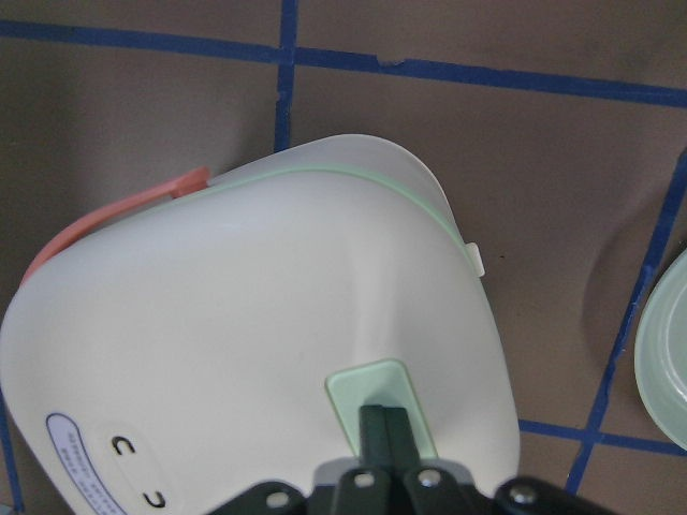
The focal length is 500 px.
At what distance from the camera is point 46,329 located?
0.16 metres

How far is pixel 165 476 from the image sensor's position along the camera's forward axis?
0.576 feet

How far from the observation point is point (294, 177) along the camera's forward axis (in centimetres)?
15.7

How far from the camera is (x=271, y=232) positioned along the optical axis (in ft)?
0.48

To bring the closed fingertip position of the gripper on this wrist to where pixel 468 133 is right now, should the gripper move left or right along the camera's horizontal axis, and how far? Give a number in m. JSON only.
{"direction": "right", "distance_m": 0.061}

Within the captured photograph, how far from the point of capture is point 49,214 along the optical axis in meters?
0.36

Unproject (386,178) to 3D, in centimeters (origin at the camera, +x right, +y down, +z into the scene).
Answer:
(1.2, -2.5, 16.1)

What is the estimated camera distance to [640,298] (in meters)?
0.32

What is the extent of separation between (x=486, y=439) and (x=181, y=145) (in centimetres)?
26.1

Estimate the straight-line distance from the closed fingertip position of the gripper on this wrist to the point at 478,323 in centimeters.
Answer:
4.9

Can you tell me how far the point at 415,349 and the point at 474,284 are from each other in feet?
0.10

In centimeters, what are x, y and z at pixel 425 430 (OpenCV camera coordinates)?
(2.4, 5.7, 15.9)

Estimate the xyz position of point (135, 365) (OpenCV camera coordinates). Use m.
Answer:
(-0.069, 0.036, 0.160)

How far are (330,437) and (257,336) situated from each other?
0.139ft

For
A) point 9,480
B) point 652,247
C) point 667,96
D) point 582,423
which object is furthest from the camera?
point 9,480

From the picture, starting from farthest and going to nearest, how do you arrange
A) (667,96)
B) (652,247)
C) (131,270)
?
(652,247) > (667,96) > (131,270)

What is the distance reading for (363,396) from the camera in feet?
0.51

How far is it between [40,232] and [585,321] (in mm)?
395

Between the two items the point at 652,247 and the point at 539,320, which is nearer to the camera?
the point at 652,247

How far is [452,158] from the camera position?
30.5 centimetres

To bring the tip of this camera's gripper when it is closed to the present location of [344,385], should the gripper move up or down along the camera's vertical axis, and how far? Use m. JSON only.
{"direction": "up", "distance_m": 0.019}

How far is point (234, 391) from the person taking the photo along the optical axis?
0.16 m

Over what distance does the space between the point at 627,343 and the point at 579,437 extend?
0.08 meters

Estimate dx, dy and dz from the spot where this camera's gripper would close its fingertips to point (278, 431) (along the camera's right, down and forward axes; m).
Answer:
(-0.034, -0.001, 0.004)

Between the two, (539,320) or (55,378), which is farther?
(539,320)

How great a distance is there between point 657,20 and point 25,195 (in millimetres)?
422

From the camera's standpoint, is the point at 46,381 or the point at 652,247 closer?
the point at 46,381
